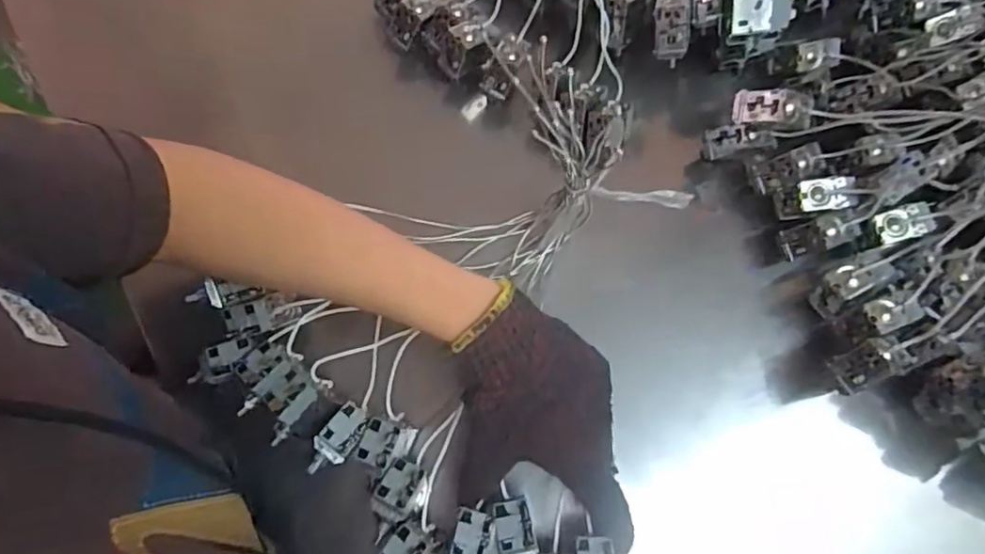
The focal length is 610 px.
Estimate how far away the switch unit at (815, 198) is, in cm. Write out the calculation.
Edge pixels: (773, 203), (856, 189)
Real span ~ 6.4 cm
Span in the image = sqrt((856 - 773)**2 + (203 - 189)**2) = 84 px
Depth = focal length * real span / span in the image = 610 * 6.4 / 84 = 46.5 cm
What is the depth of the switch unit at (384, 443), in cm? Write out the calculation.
Edge pixels: (392, 422), (371, 468)
Real span ~ 3.4 cm
Span in the image = sqrt((392 - 371)**2 + (468 - 422)**2) = 51 px
Depth = focal length * real span / span in the image = 610 * 3.4 / 51 = 40.7 cm
